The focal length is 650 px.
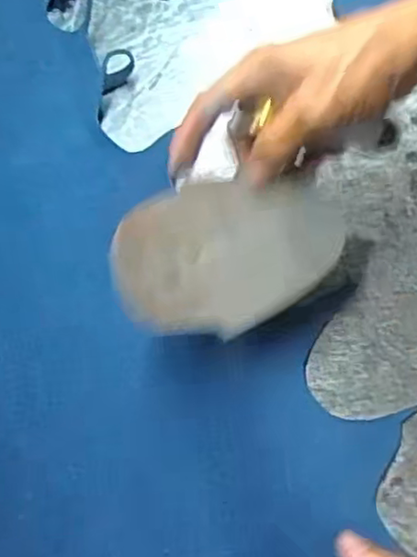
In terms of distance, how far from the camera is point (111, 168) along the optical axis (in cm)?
52.8

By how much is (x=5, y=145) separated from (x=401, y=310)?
0.352 metres

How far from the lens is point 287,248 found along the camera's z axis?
39.0 centimetres

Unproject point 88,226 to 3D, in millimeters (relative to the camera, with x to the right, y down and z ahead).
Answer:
(-95, -41, 518)

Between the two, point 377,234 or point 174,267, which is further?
point 377,234

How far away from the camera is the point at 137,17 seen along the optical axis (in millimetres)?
612

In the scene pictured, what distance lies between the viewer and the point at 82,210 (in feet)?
1.724

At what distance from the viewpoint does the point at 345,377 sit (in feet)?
1.388

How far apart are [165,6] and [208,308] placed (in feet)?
1.190

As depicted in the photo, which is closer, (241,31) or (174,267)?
(174,267)

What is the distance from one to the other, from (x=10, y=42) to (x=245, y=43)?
0.223 m

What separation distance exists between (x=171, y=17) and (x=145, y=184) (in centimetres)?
20.1

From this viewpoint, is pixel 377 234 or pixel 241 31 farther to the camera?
pixel 241 31

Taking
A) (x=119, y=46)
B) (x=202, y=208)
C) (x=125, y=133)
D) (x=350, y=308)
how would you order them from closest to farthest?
(x=202, y=208) < (x=350, y=308) < (x=125, y=133) < (x=119, y=46)

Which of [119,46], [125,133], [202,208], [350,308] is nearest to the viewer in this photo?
[202,208]

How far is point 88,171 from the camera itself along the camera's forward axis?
1.755 ft

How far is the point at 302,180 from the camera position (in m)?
0.392

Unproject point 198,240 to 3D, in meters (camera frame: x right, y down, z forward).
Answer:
(-0.006, -0.023, 0.385)

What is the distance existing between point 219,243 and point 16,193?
0.745 feet

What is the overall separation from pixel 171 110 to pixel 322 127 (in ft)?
0.738

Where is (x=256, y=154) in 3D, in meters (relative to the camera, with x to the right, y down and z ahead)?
(0.028, -0.071, 0.369)

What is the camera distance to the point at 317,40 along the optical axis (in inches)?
13.74

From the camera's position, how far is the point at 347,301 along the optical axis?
1.468ft
